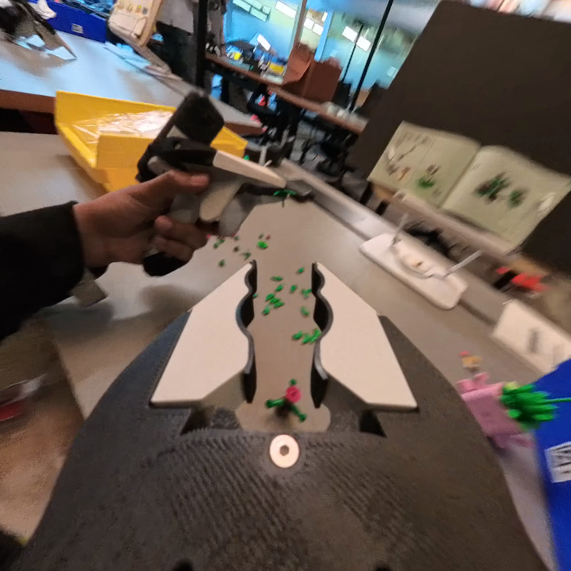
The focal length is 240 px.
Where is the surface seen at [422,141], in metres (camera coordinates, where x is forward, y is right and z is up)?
(0.420, 0.240, 0.252)

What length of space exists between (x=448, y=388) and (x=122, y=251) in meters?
0.28

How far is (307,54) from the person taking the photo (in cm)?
187.5

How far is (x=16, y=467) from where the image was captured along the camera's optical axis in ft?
0.63

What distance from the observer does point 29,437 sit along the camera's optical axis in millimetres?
208

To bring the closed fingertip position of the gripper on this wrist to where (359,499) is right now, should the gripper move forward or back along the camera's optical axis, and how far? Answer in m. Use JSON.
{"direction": "back", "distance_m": 0.109}

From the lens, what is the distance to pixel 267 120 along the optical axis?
285.5 cm

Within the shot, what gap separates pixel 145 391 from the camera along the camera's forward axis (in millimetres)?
65

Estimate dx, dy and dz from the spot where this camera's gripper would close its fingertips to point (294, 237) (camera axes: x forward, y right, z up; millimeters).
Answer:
(351, 18, 87)

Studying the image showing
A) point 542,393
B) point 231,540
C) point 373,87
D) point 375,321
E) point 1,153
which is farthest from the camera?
point 373,87

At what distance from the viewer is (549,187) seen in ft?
1.16

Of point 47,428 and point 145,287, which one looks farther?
point 145,287

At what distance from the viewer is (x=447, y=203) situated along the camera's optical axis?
403 millimetres

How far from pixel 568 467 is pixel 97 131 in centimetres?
84.0

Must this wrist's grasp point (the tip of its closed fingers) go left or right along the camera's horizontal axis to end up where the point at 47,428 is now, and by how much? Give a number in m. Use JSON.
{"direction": "left", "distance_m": 0.214}

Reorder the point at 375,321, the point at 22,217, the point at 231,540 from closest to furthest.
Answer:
1. the point at 231,540
2. the point at 375,321
3. the point at 22,217

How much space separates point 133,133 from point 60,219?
0.36m

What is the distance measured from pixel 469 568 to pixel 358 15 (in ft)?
23.68

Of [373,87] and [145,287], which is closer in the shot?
[145,287]

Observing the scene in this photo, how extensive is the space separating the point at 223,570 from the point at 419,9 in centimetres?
712.6

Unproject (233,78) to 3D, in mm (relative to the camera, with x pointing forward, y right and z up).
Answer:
(2343, -508, 2029)

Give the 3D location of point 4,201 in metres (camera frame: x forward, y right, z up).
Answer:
(0.343, -0.402, 0.121)

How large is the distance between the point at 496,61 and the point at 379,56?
6070 millimetres

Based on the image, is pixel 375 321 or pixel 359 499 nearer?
pixel 359 499

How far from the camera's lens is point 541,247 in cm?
36.3

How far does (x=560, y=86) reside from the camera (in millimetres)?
339

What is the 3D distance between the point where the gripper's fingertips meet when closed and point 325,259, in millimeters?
334
